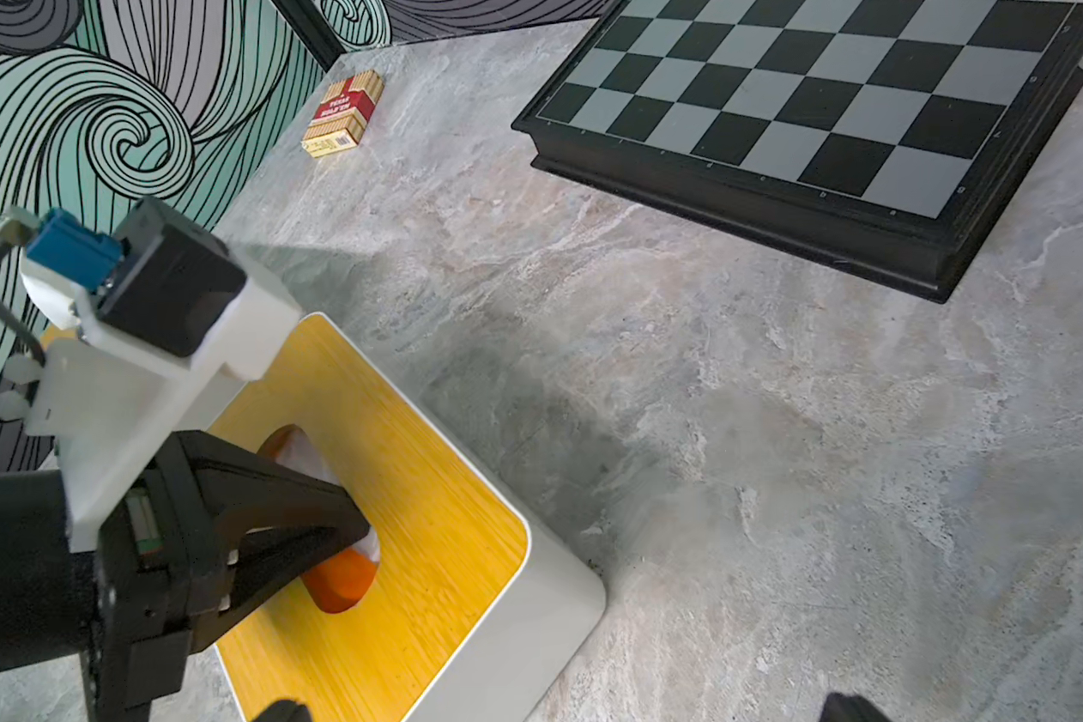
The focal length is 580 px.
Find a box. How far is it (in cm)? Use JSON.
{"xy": [344, 113], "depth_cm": 60.4}
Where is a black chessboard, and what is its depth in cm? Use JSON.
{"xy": [842, 124], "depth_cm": 30.9}
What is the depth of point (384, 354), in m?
0.424
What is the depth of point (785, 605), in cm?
25.4
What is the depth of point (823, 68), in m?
0.330
